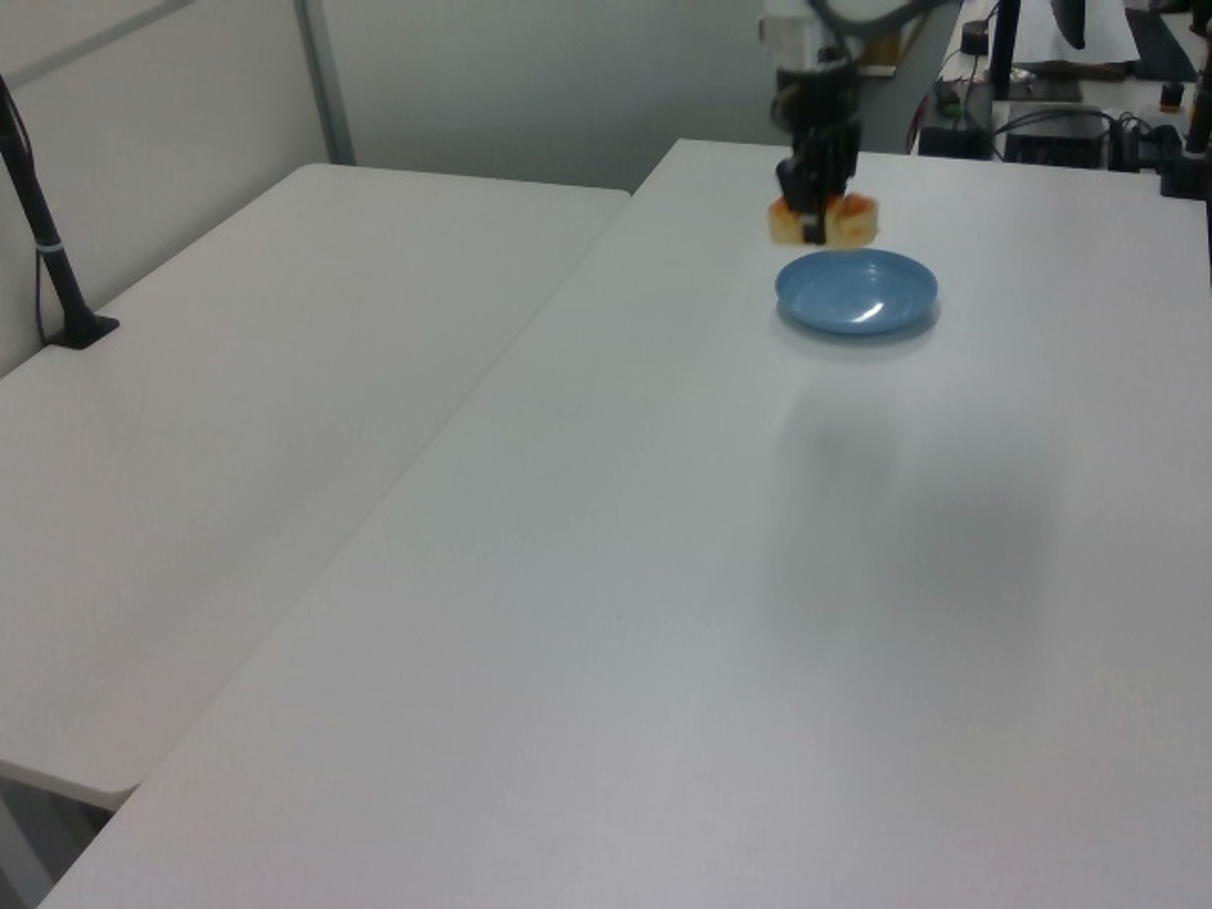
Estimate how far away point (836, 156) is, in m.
1.136
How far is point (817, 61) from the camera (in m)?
1.036
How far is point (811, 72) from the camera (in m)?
1.055
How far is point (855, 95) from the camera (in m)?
1.080
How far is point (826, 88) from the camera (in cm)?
105.7
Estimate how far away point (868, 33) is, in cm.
92.3
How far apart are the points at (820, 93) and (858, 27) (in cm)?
14.2
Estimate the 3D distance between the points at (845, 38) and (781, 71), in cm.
8.0
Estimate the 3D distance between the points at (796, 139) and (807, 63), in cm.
7.6
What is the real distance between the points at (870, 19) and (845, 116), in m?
0.174
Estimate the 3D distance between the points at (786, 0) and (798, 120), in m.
0.109
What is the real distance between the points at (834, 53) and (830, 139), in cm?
10.6
